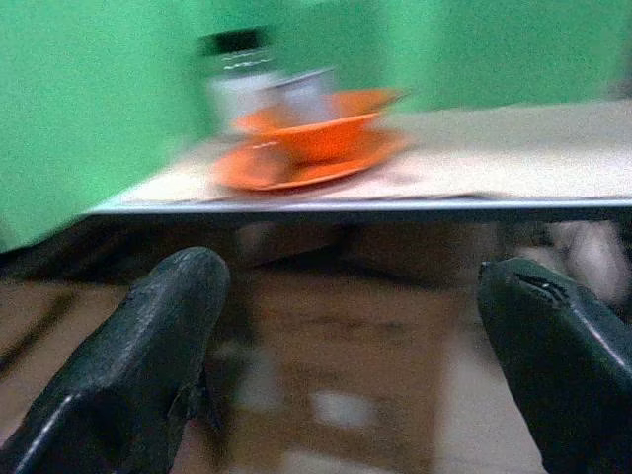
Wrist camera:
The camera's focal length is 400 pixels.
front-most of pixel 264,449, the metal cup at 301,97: metal cup at 301,97
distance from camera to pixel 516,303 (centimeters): 8.2
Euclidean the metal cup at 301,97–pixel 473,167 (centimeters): 19.7
